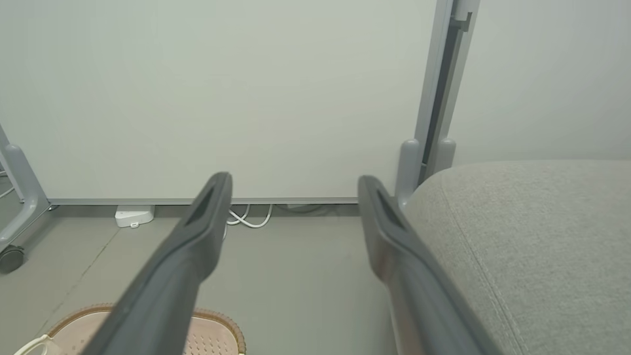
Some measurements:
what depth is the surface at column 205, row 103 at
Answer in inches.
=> ~26 inches
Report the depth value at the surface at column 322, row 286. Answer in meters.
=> ~0.68 meters
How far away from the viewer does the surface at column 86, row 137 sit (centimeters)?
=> ~70 centimeters
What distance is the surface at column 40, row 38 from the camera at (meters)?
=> ~0.58 meters
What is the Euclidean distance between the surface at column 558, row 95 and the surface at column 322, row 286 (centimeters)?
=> ~63 centimeters
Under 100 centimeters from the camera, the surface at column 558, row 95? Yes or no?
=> yes
